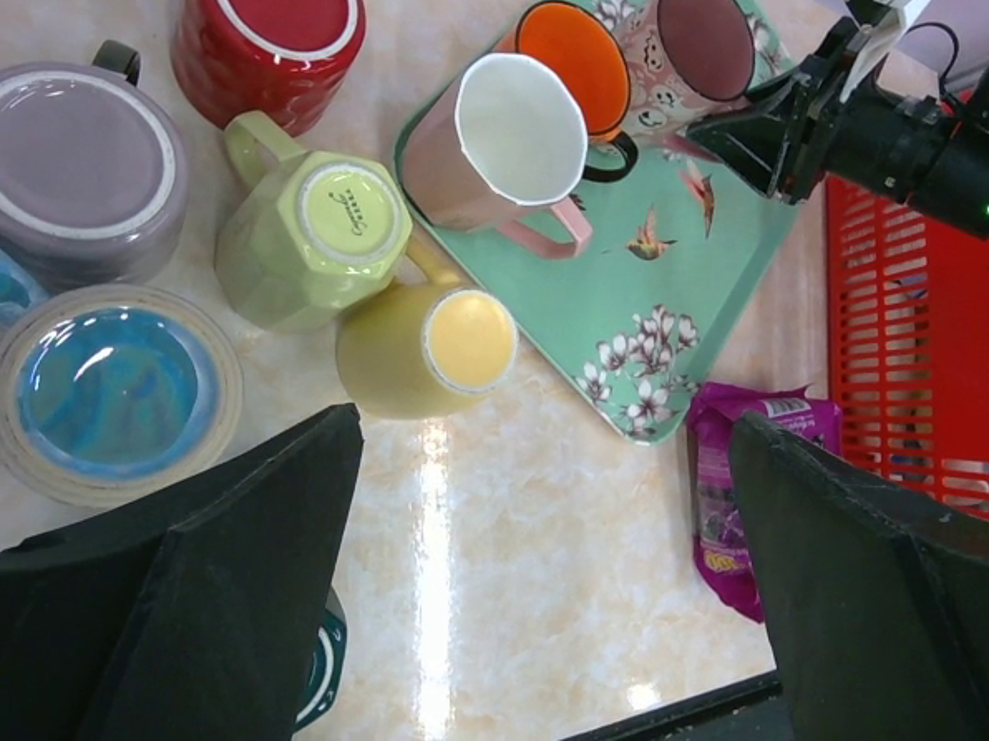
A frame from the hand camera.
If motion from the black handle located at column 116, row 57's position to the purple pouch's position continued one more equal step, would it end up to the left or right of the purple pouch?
right
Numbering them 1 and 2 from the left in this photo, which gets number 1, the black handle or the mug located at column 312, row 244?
the black handle
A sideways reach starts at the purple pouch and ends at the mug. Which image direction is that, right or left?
left
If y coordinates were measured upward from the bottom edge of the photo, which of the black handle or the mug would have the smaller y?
the mug
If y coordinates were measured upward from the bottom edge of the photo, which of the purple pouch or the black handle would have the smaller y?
the purple pouch
